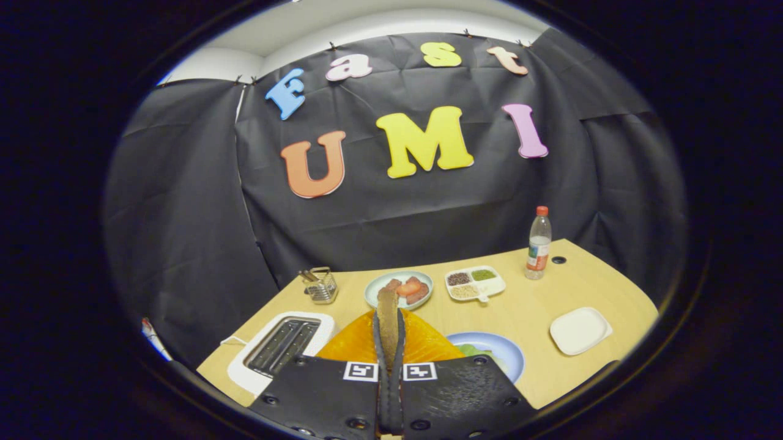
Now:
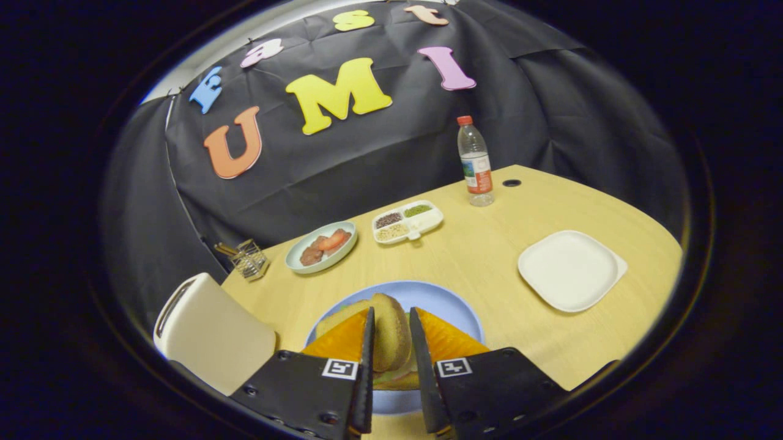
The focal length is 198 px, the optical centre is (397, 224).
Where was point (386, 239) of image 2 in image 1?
[460, 296]
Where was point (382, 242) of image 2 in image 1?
[456, 298]
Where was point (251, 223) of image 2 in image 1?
[317, 245]
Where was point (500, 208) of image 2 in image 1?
[546, 282]
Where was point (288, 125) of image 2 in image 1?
[373, 162]
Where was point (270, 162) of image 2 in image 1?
[350, 193]
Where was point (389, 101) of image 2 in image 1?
[471, 161]
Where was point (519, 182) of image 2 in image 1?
[564, 259]
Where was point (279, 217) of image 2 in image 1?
[346, 247]
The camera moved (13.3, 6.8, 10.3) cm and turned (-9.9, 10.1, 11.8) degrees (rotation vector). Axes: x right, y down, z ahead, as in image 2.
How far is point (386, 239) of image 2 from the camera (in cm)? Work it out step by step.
Match in image 1: (460, 296)
Lens distortion: too large to triangulate
Estimated depth ≈ 42.1 cm
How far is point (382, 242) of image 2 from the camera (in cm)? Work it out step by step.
Match in image 1: (456, 298)
Lens distortion: too large to triangulate
Estimated depth ≈ 41.4 cm
